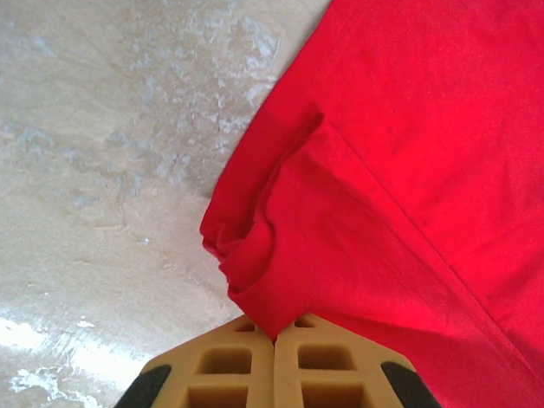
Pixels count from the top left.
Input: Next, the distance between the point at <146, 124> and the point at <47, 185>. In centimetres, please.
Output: Approximately 4.8cm.
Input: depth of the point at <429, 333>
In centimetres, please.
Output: Approximately 21.8cm.
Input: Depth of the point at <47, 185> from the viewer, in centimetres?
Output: Approximately 13.7cm.
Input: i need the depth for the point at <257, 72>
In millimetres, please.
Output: Approximately 166mm.
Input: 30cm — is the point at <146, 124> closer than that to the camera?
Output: Yes.
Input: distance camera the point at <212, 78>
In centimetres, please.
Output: Approximately 15.8cm.
